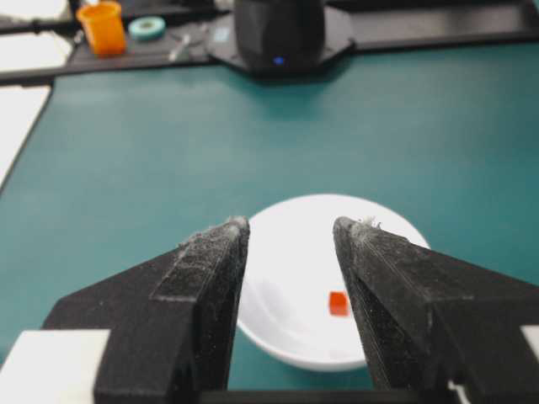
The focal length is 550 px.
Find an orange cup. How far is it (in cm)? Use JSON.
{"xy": [99, 20], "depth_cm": 76.7}
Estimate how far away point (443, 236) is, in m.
0.488
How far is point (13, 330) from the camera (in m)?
0.449
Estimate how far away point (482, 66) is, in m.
0.698
